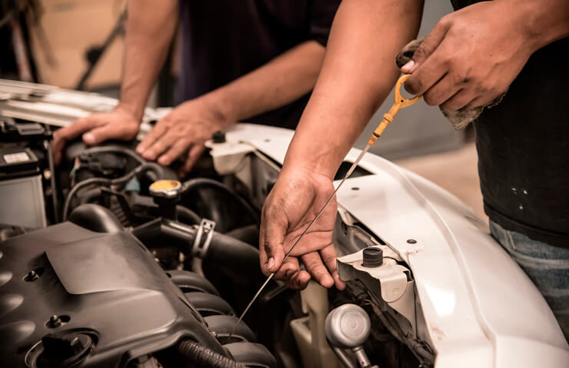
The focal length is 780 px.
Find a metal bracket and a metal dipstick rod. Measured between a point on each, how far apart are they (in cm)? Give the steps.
Metal bracket: pixel (383, 281), depth ~ 90.7 cm
Metal dipstick rod: pixel (374, 136), depth ~ 105.2 cm
Gap across the image ~ 17.6 cm
Depth gap = 105.2 - 90.7 = 14.5 cm
Straight-line distance = sqrt(gap across the image**2 + depth gap**2) = sqrt(17.6**2 + 14.5**2) = 22.8 cm
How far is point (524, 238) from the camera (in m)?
1.00
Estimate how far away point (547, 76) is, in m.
0.94
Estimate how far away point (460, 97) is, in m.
0.95
